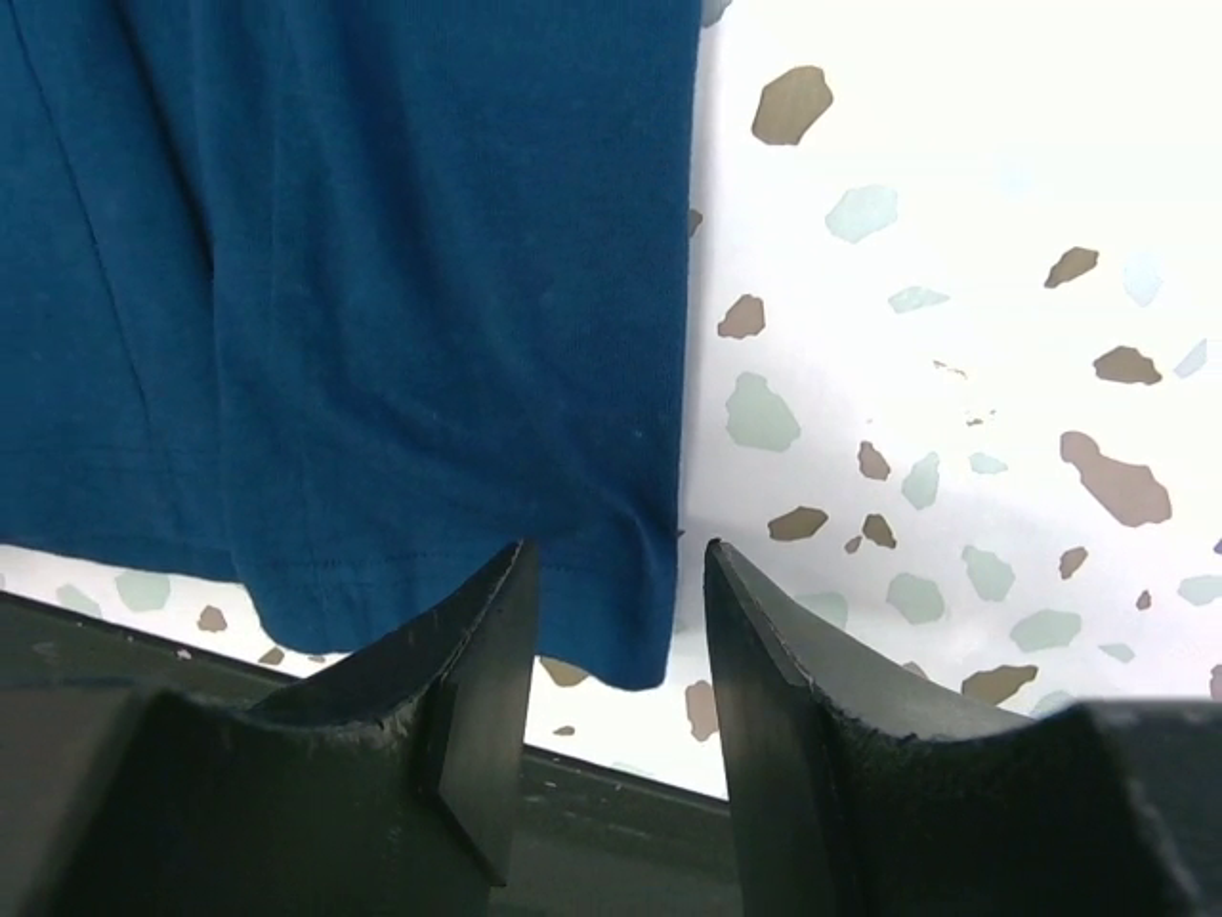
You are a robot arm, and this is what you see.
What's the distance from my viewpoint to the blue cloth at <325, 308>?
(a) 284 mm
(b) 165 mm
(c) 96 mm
(b) 165 mm
